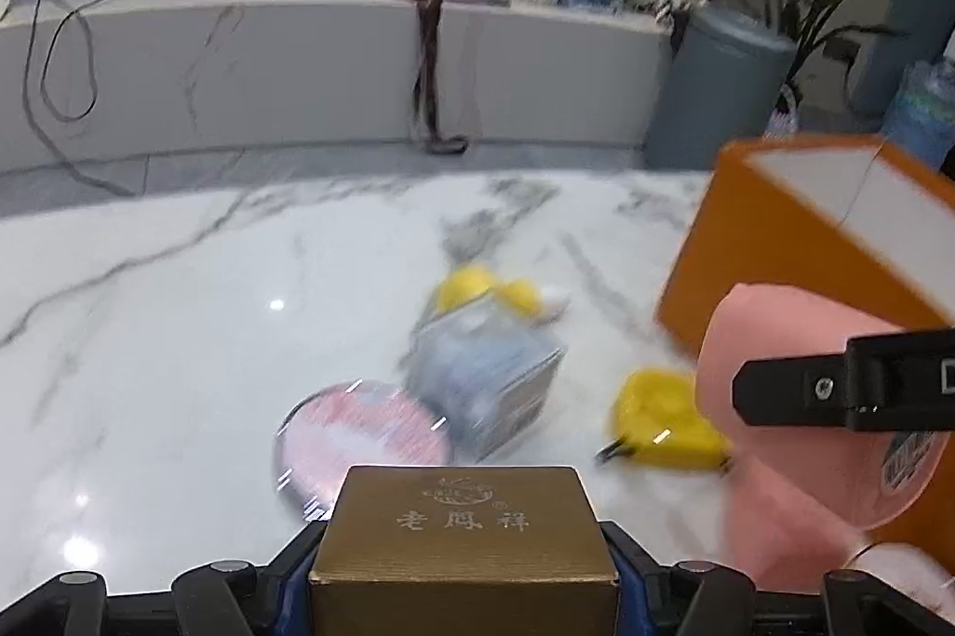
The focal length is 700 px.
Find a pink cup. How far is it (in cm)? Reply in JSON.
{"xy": [780, 322], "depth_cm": 17.9}
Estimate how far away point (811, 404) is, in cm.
13.2
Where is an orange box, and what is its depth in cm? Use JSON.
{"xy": [839, 271], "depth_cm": 27.6}
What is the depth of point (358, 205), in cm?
42.3
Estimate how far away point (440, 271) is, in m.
0.386
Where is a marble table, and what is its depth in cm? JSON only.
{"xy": [0, 346], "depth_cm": 28.7}
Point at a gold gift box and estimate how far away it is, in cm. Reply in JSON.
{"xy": [461, 570], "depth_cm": 11.1}
